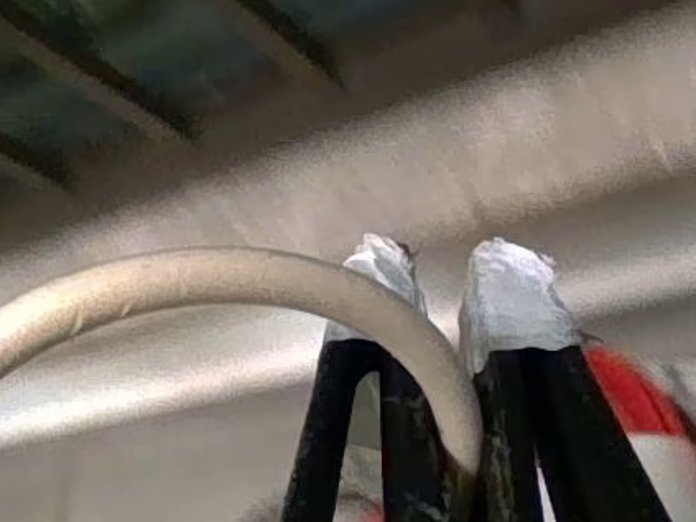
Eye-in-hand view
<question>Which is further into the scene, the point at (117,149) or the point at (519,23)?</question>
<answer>The point at (117,149)</answer>
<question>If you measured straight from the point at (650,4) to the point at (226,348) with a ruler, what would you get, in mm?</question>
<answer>482 mm</answer>
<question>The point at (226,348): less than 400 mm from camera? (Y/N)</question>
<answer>N</answer>
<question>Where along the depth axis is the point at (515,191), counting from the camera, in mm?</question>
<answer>664 mm</answer>
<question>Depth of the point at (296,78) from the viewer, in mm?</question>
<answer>703 mm</answer>
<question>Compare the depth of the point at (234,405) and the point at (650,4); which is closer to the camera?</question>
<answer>The point at (650,4)</answer>
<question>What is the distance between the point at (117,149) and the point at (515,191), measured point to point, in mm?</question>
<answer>320 mm</answer>
